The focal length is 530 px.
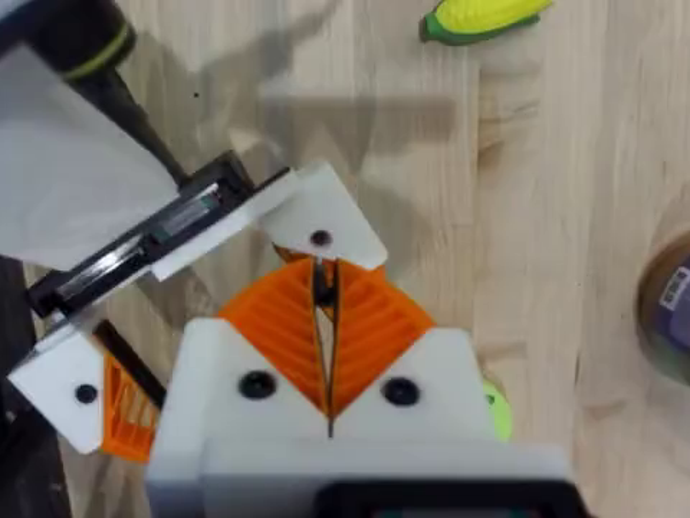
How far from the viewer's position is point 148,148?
20.1 centimetres

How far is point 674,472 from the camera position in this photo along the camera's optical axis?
496 millimetres

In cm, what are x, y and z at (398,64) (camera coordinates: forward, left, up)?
(38.3, -3.9, 14.2)

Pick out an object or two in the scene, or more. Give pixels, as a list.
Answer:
- vegetable (482,17)

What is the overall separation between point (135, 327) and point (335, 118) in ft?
0.763

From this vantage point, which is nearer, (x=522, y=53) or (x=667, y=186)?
(x=522, y=53)

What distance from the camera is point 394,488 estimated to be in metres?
0.099

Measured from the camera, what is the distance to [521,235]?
1.395ft

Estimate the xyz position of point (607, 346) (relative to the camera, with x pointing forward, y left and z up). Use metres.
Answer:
(0.457, -0.221, -0.073)

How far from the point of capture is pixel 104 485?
460mm

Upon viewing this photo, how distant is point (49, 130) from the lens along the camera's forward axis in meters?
0.135

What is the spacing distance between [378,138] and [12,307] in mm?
1221

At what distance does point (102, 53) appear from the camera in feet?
0.359

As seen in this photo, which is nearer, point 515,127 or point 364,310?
point 364,310

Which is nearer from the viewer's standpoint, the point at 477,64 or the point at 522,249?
the point at 477,64

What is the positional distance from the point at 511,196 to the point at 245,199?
26.8 centimetres

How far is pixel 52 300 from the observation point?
0.210m

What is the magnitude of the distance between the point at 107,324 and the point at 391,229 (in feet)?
0.761
